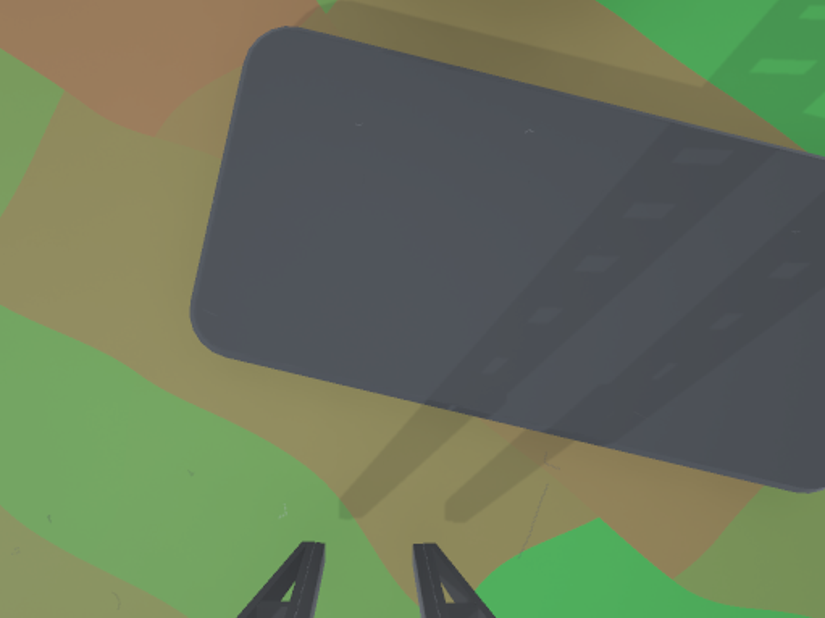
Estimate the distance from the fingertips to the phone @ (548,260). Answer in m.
~0.075 m.
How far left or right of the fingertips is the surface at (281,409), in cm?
Left by 2.0 cm.
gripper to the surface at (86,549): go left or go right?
Left.
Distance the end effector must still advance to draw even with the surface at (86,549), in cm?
~0.6 cm.
